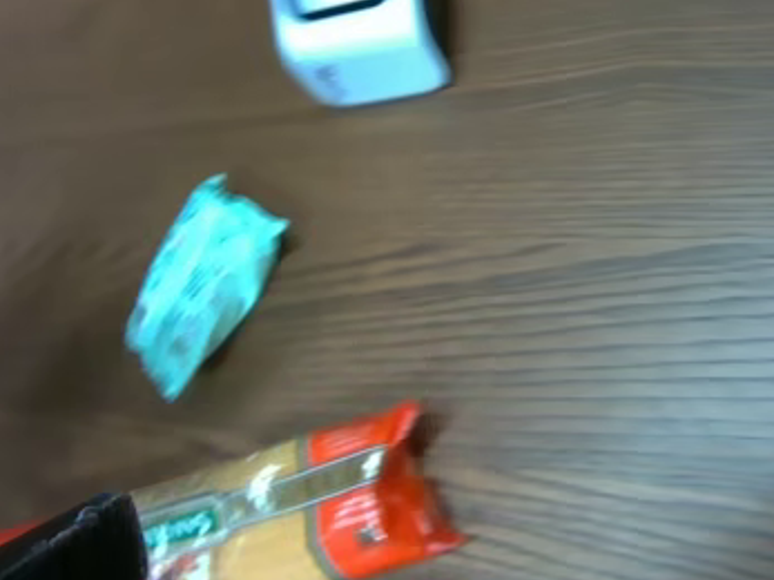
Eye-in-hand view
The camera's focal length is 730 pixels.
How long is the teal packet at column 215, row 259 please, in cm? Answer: 12.7 centimeters
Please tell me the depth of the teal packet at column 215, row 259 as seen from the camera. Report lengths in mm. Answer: 444 millimeters
